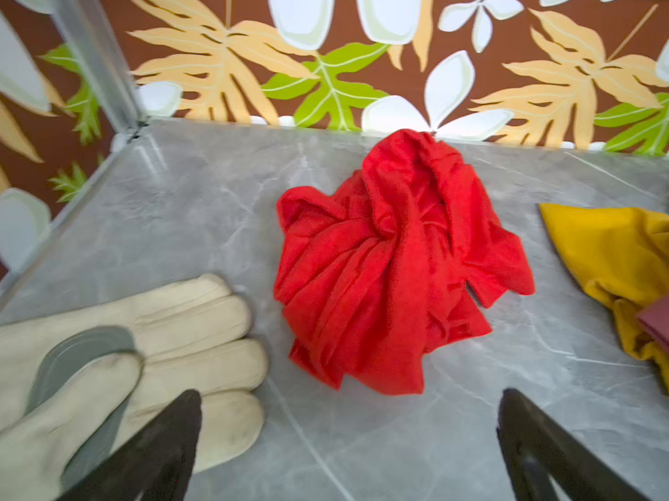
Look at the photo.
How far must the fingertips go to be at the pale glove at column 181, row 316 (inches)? ~8.1 inches
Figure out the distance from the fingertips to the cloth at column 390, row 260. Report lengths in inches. ~6.0 inches
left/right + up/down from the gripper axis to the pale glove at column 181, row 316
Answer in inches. 5.3 inches left and 3.0 inches down
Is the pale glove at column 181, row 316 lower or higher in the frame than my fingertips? higher
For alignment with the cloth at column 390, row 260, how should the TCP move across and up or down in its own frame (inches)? 1.4 inches right and 1.3 inches down
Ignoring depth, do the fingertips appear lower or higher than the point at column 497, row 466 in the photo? higher
